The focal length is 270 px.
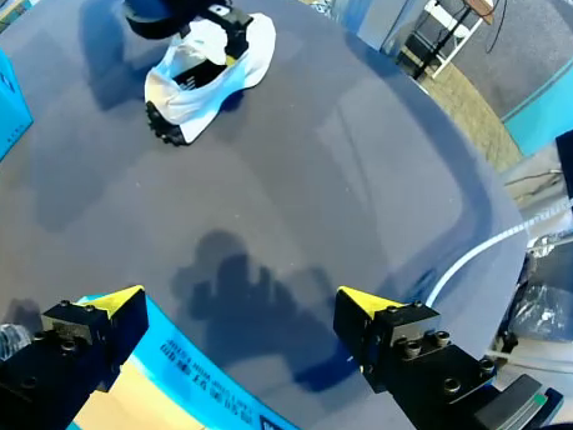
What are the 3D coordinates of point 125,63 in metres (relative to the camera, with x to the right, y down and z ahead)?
(-0.300, -0.291, 0.374)

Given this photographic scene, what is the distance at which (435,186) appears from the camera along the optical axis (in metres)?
0.432

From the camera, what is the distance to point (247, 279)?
34.5 cm

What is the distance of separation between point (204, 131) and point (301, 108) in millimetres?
165

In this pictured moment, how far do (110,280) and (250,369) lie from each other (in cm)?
23.3

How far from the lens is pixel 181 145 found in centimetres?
36.4

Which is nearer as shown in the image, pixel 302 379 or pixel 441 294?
pixel 302 379

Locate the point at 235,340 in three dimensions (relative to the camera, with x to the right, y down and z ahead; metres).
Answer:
(-0.063, 0.172, 0.325)

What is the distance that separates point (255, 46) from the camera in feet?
1.170

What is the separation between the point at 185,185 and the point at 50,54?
52.8 centimetres

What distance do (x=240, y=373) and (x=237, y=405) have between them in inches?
2.64

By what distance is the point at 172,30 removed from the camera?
0.578 feet

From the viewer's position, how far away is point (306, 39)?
1.482 ft

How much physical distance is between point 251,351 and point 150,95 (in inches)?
14.38

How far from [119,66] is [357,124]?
461mm

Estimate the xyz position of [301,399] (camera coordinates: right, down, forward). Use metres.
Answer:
(0.034, 0.273, 0.323)

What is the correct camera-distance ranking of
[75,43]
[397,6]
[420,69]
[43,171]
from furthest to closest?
1. [420,69]
2. [397,6]
3. [75,43]
4. [43,171]

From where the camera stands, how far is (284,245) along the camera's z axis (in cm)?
36.3

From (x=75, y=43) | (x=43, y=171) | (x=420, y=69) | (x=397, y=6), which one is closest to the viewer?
(x=43, y=171)

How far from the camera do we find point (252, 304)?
340 millimetres

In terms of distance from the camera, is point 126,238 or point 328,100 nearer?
point 126,238

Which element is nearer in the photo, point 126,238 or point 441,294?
point 126,238

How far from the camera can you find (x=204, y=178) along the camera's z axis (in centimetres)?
36.1
